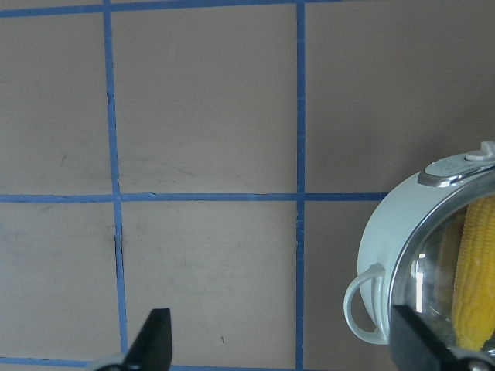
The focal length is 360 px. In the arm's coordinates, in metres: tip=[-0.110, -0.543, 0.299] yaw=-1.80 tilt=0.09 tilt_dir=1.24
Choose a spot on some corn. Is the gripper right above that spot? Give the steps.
Corn: pixel (473, 301)
Spot straight below the gripper: (279, 209)
Error right in the image ≈ 0.196 m
Error up in the image ≈ -0.080 m
Image right, in the arm's axes = (cos(yaw), sin(yaw)) = (cos(-1.80), sin(-1.80)) = (-0.227, -0.974)
Image up, in the arm's axes = (-sin(yaw), cos(yaw)) = (0.974, -0.227)
Move = error right × image right + error up × image up = 0.196 × (-0.227, -0.974) + (-0.080) × (0.974, -0.227) = (-0.122, -0.173) m
New position = tip + move = (-0.110, -0.543) + (-0.122, -0.173) = (-0.232, -0.716) m
Distance to move = √((-0.122)² + (-0.173)²) = 0.212 m
Lined up (within 0.02 m)? 0.212 ≥ 0.02, so no
